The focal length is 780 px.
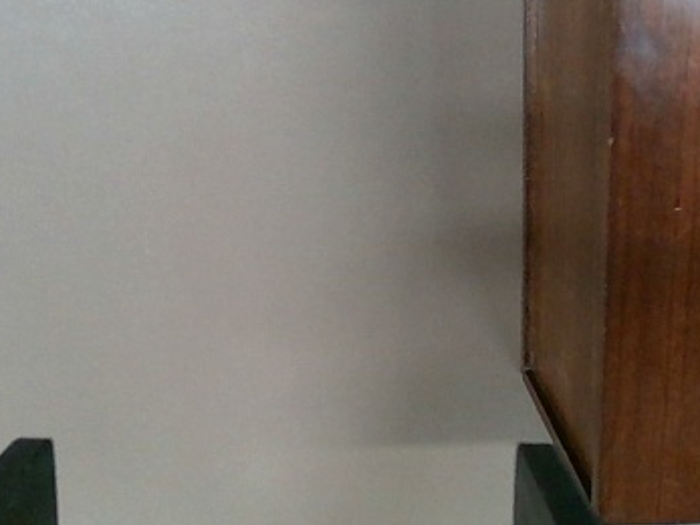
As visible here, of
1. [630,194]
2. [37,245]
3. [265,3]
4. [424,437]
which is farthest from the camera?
[424,437]

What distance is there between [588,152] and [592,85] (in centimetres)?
4.0

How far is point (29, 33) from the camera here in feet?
1.968

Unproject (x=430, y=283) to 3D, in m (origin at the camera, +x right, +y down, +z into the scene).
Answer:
(0.067, 0.016, 0.658)

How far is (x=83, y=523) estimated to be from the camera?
727 millimetres

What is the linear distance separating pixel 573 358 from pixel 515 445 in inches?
7.95

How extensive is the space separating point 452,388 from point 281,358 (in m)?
0.149

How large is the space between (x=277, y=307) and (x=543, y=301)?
0.218m

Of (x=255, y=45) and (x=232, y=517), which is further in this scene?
(x=232, y=517)

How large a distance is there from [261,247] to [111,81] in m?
0.180

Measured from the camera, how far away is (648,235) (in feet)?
1.394

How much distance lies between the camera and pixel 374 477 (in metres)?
0.711

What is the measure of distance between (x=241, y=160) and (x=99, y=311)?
0.180 metres

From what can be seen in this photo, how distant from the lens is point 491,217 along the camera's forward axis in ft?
2.103

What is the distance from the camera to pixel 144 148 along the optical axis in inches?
24.65

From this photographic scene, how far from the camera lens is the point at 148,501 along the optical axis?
720mm

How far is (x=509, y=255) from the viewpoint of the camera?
650mm

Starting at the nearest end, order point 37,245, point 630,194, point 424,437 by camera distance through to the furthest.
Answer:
point 630,194 < point 37,245 < point 424,437

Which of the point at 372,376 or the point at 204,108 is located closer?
the point at 204,108

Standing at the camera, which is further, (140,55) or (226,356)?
(226,356)

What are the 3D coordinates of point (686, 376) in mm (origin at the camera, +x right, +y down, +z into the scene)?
(189, 63, 449)

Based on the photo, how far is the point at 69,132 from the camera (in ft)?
2.043

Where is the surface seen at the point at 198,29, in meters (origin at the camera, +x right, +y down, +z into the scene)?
(-0.119, -0.183, 0.598)
